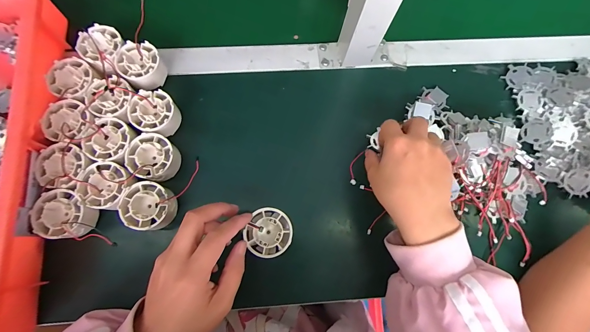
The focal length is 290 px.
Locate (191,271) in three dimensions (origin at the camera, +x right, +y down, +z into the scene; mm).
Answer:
(-81, 84, 230)

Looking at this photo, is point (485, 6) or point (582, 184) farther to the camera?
point (485, 6)

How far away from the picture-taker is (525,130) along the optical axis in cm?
38.6

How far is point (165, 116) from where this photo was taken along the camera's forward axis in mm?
345

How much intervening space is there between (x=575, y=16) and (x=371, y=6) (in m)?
1.771

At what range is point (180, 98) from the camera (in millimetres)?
395

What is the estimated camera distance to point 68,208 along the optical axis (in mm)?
317

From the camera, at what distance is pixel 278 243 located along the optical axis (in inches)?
12.43

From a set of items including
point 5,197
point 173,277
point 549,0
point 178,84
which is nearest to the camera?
point 173,277

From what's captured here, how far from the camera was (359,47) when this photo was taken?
362 mm

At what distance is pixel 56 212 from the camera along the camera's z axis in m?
0.322

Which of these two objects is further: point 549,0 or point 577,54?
point 549,0

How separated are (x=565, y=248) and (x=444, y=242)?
0.645ft

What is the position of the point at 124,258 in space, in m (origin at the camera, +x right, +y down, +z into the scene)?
(-0.220, 0.120, 0.377)

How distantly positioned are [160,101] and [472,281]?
37.7cm

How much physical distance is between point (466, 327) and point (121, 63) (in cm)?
44.8

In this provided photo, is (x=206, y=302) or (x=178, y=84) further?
(x=178, y=84)

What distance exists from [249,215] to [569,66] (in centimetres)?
50.4

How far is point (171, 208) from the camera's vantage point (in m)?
0.328

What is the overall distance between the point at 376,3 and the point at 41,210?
419 millimetres

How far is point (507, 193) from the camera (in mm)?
337

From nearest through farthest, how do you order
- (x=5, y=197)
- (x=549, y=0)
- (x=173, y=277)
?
(x=173, y=277) → (x=5, y=197) → (x=549, y=0)

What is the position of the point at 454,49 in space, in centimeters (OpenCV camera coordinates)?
(23.2, -16.9, 42.3)
